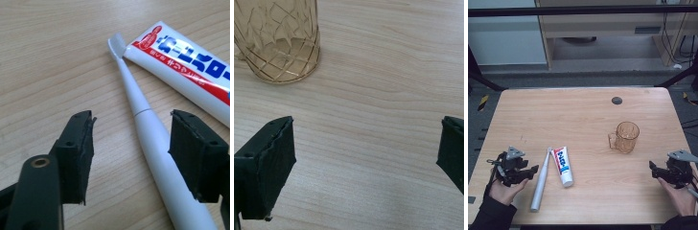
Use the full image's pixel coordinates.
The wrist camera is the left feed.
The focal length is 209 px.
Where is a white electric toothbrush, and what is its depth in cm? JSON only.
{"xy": [148, 133], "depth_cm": 15.4}
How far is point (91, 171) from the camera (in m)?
0.159
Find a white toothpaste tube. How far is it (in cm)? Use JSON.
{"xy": [214, 80], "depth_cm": 16.2}
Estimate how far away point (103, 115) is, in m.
0.178
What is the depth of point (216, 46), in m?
0.217
